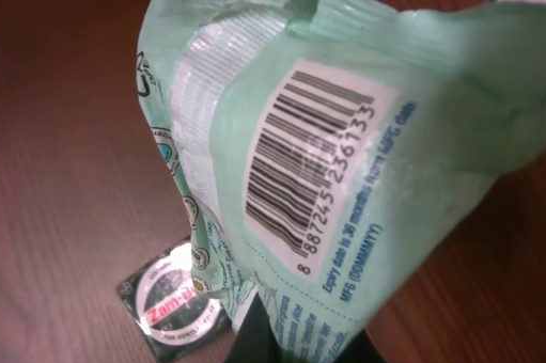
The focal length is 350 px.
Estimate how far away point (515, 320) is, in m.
0.23
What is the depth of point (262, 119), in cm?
6.3
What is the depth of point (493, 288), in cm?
22.9
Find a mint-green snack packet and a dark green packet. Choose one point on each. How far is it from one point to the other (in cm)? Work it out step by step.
Mint-green snack packet: at (346, 112), depth ~ 5.6 cm
Dark green packet: at (180, 318), depth ~ 21.7 cm
Gap in the image plane ~ 12.1 cm
Depth gap = 21.7 - 5.6 = 16.1 cm
Total distance = sqrt(gap in the image plane**2 + depth gap**2) = sqrt(12.1**2 + 16.1**2) = 20.1 cm
